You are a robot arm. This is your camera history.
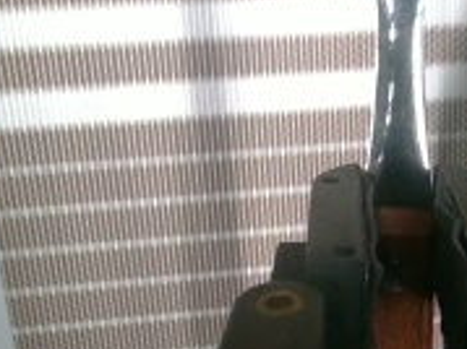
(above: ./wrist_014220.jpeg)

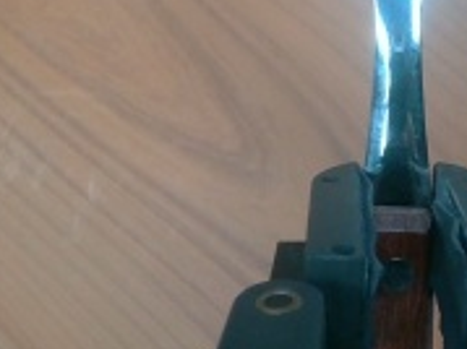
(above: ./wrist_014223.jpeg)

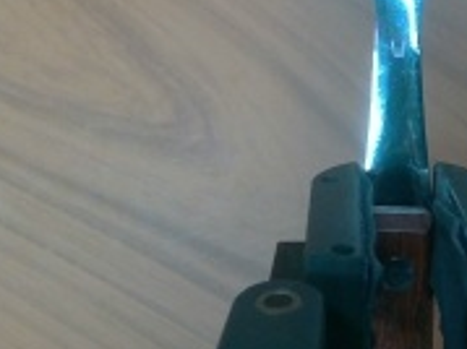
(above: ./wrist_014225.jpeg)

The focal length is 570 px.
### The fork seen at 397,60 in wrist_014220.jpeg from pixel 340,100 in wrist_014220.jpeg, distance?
Roughly 8.5 cm

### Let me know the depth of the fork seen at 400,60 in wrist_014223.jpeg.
Roughly 9.2 cm

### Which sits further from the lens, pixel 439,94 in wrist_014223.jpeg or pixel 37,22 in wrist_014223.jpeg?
Pixel 37,22 in wrist_014223.jpeg

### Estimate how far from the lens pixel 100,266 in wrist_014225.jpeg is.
Roughly 16.0 cm

